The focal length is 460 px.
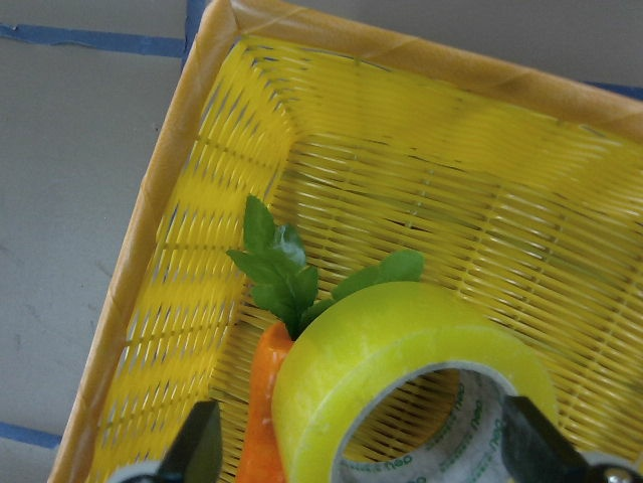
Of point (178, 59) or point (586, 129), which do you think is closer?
point (586, 129)

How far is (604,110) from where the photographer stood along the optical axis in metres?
0.15

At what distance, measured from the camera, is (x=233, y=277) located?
250 millimetres

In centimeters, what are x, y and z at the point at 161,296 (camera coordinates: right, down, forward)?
(-7.2, 2.5, 20.0)

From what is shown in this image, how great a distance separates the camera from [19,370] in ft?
0.92

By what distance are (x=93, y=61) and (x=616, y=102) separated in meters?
0.26

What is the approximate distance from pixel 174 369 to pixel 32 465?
0.14 metres

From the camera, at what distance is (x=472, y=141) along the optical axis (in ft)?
0.66

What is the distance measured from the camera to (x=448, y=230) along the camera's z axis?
0.24m

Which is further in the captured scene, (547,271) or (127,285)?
(547,271)

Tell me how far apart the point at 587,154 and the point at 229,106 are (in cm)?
14.1

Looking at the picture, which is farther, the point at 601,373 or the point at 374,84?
the point at 601,373

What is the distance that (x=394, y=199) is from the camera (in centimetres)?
23.8

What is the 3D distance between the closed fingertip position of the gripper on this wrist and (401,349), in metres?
0.03

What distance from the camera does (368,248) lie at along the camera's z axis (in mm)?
242

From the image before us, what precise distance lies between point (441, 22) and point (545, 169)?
9.0 centimetres

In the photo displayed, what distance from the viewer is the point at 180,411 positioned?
0.819ft

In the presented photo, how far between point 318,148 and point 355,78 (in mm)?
67

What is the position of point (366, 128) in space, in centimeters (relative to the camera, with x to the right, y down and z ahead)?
(1.9, -5.3, 22.4)

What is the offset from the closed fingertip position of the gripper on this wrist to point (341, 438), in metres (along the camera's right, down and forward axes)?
(-0.006, 0.011, 0.006)

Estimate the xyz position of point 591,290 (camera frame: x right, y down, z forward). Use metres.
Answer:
(0.130, 0.026, 0.229)

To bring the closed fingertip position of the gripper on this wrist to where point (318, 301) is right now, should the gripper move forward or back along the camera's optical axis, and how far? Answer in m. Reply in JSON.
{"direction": "forward", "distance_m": 0.083}

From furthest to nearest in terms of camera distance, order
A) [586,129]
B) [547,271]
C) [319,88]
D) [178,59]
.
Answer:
1. [178,59]
2. [547,271]
3. [319,88]
4. [586,129]

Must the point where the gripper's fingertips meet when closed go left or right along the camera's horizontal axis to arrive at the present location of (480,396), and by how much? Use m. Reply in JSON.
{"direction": "right", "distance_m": 0.060}

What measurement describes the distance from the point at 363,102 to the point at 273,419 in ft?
0.46

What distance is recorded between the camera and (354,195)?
0.24m

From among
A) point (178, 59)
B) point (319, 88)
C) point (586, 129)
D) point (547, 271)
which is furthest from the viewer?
point (178, 59)
